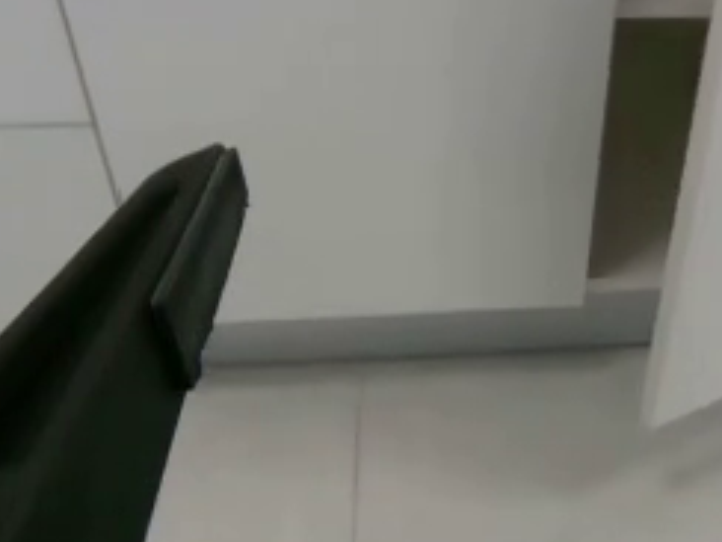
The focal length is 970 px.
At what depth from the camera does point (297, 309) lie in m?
0.899

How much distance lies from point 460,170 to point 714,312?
0.233m

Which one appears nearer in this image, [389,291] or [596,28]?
[596,28]

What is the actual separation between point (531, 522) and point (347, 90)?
40.0 cm

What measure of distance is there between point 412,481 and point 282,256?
0.232m

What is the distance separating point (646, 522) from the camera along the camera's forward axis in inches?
33.08

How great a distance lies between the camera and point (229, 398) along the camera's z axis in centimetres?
98.5

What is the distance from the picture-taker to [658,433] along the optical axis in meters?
0.904

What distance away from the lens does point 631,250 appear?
0.916 m

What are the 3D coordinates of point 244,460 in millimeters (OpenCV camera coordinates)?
(-99, 171, 929)

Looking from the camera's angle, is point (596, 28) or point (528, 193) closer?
point (596, 28)

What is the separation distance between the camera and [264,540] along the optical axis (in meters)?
0.866

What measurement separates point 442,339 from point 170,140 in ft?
1.125

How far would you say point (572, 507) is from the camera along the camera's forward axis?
857mm

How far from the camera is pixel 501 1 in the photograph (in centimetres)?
70.0

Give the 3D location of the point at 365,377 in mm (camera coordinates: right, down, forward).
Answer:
(9, 105, 989)

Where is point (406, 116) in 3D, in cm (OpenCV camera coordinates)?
(3.8, -11.9, 76.8)

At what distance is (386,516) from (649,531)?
229mm

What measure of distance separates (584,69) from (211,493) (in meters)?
0.487

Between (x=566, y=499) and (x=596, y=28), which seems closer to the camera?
(x=596, y=28)

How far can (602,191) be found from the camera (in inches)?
37.53
